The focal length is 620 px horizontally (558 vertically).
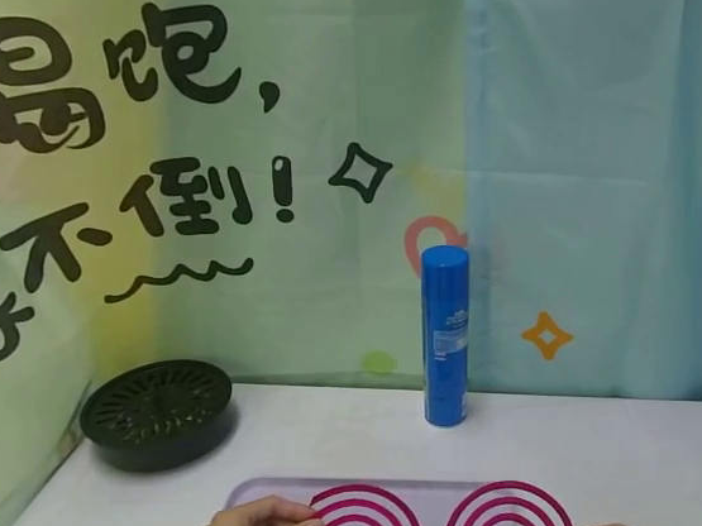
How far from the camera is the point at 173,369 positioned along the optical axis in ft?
2.62

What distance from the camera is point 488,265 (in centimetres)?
70.6

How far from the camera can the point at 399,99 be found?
2.113 ft

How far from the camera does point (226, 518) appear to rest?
1.701 feet

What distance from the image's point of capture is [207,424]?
0.75m

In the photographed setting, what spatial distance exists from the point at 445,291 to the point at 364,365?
9.01 inches

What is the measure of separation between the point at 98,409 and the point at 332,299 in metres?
0.30

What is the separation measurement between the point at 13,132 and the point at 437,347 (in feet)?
1.48

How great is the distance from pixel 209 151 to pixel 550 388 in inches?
20.36

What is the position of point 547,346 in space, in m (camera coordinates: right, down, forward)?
(0.244, 0.116, 0.747)

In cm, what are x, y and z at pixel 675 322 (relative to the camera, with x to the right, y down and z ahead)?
(38.5, 7.8, 68.9)

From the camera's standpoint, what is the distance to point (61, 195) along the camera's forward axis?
0.67m

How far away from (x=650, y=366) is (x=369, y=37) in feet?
1.74

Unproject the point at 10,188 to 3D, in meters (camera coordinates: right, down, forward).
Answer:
(-0.304, -0.074, 0.633)

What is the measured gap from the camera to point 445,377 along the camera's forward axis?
69.0cm

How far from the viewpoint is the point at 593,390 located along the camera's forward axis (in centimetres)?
75.5

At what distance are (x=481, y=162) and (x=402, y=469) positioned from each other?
38.1 centimetres

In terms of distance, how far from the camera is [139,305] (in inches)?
31.53
